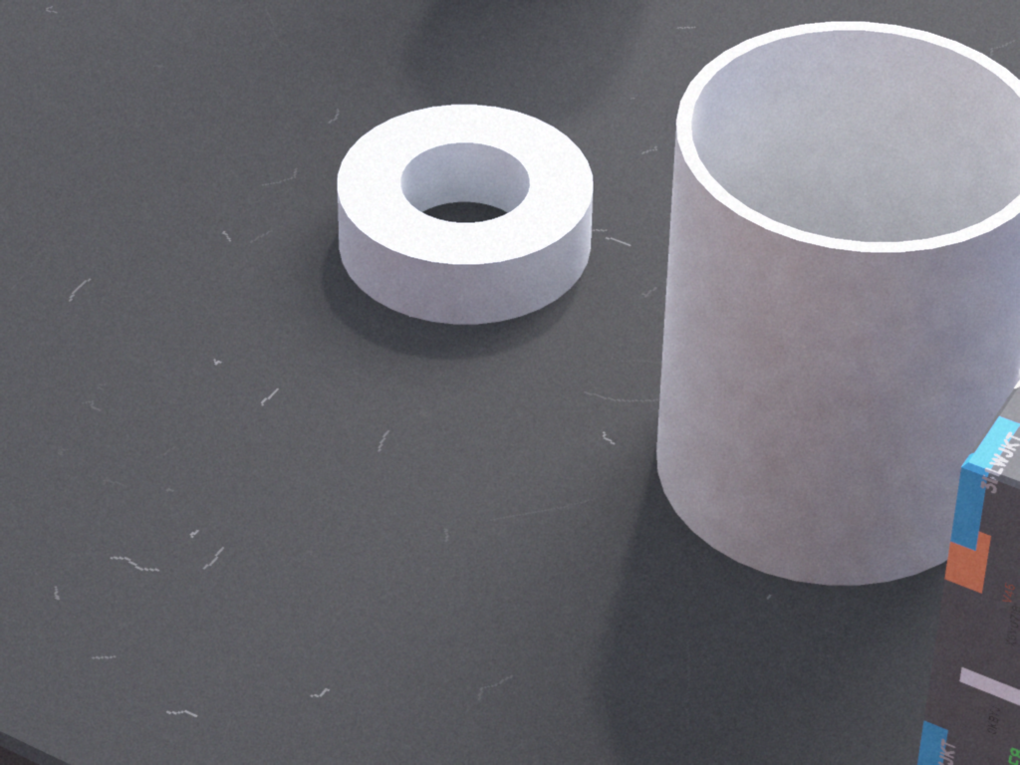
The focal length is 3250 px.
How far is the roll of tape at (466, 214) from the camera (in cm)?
78.7
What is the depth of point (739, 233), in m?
0.670
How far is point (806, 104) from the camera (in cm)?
72.8
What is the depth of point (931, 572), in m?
0.727
